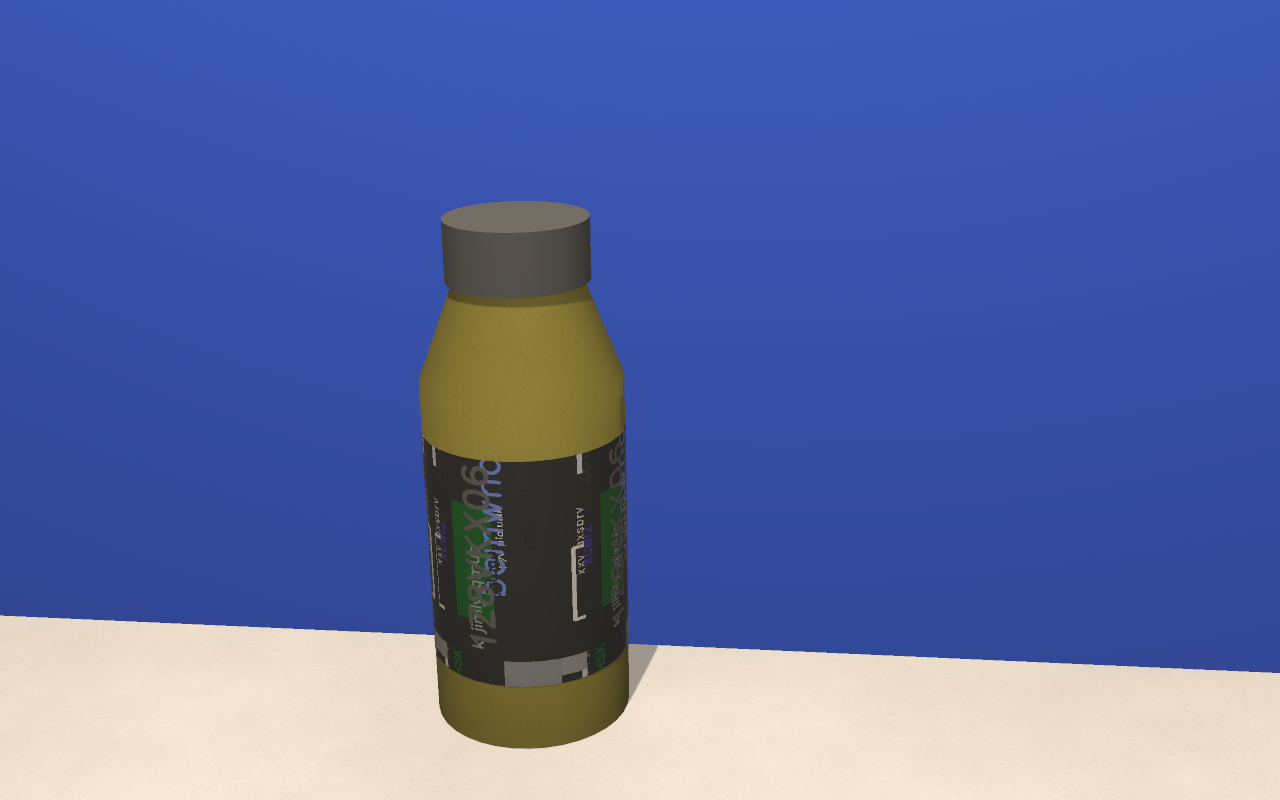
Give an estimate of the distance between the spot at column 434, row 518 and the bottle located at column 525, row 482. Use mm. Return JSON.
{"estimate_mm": 26}
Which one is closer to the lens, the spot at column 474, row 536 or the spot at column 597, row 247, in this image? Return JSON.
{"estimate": "spot at column 474, row 536"}
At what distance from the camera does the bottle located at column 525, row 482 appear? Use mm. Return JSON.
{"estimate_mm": 294}
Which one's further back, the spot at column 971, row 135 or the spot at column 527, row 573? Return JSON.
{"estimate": "spot at column 971, row 135"}
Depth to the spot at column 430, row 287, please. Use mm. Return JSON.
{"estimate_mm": 608}
